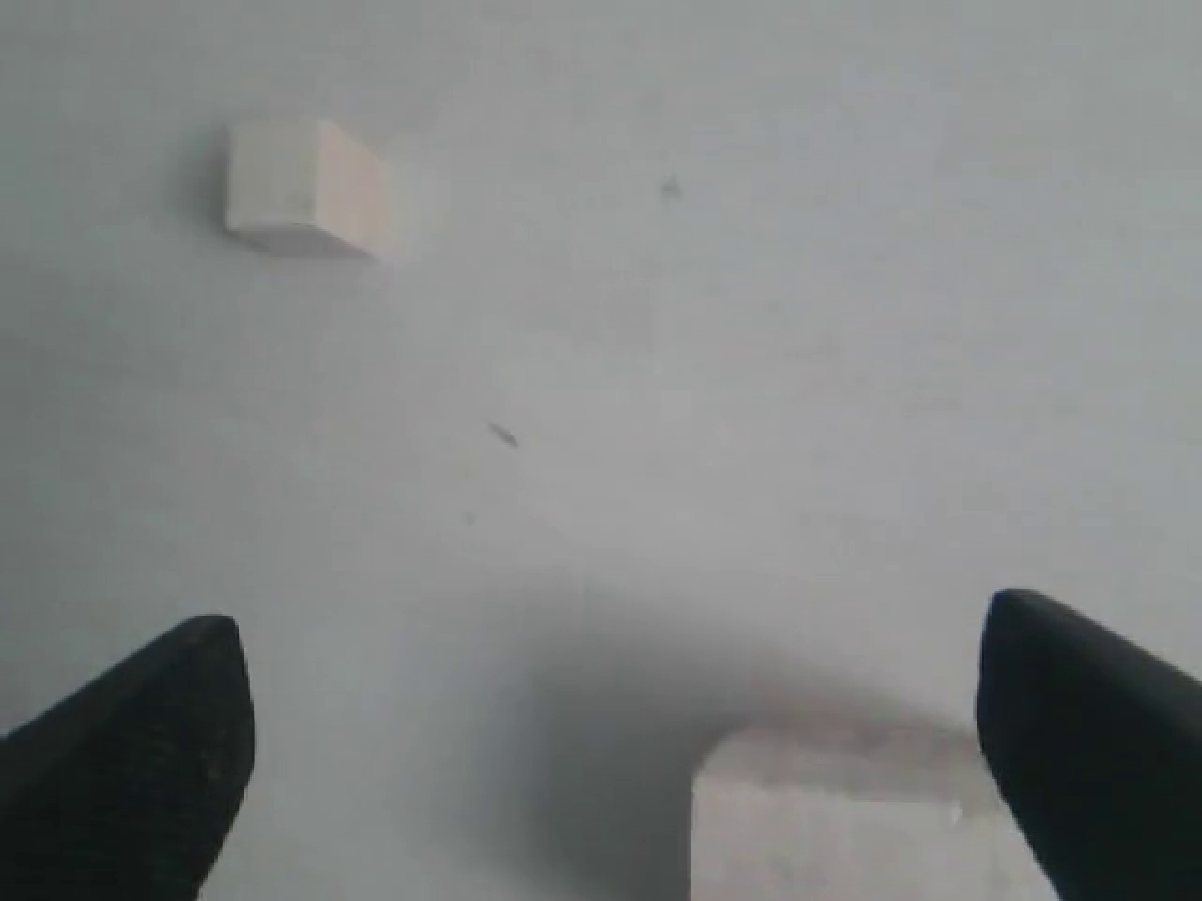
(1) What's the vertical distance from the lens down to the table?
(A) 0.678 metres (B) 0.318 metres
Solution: (B) 0.318 metres
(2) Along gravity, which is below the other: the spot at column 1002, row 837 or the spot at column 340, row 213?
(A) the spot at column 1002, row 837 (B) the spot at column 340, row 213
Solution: (B) the spot at column 340, row 213
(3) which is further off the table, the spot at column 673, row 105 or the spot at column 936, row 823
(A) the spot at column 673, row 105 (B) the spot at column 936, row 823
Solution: (B) the spot at column 936, row 823
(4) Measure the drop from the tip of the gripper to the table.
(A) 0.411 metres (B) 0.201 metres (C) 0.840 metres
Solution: (B) 0.201 metres
